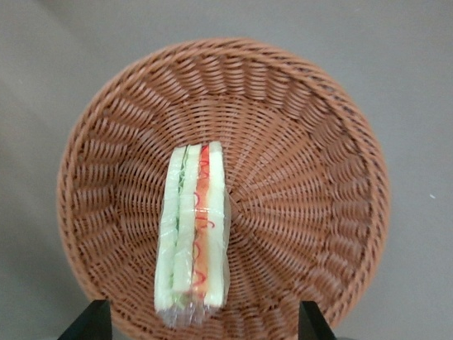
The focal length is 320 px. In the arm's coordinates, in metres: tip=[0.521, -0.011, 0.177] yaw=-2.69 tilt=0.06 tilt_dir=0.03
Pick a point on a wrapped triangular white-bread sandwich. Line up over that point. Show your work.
Wrapped triangular white-bread sandwich: pixel (193, 233)
Where the gripper would land: (219, 262)
Offset right in the image ≈ -0.020 m
Offset up in the image ≈ 0.019 m
Image right, in the arm's axes = (cos(yaw), sin(yaw)) = (cos(-2.69), sin(-2.69)) = (-0.900, -0.436)
Image up, in the arm's axes = (-sin(yaw), cos(yaw)) = (0.436, -0.900)
Move = offset right * image right + offset up * image up = -0.020 * (-0.900, -0.436) + 0.019 * (0.436, -0.900) = (0.026, -0.008) m
Target = tip + move = (0.521, -0.011) + (0.026, -0.008) = (0.547, -0.019) m
Length of the move = sqrt(0.026^2 + (-0.008)^2) = 0.027 m
Lined up to begin with (within 0.02 m)? 0.027 >= 0.02, so no
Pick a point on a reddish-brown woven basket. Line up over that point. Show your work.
Reddish-brown woven basket: pixel (312, 148)
Where the gripper would land: (219, 262)
Offset right in the image ≈ 0.083 m
Offset up in the image ≈ 0.082 m
Image right, in the arm's axes = (cos(yaw), sin(yaw)) = (cos(-2.69), sin(-2.69)) = (-0.900, -0.436)
Image up, in the arm's axes = (-sin(yaw), cos(yaw)) = (0.436, -0.900)
Move = offset right * image right + offset up * image up = 0.083 * (-0.900, -0.436) + 0.082 * (0.436, -0.900) = (-0.039, -0.110) m
Target = tip + move = (0.521, -0.011) + (-0.039, -0.110) = (0.482, -0.121) m
Length of the move = sqrt((-0.039)^2 + (-0.110)^2) = 0.117 m
Lined up to begin with (within 0.02 m)? 0.117 >= 0.02, so no
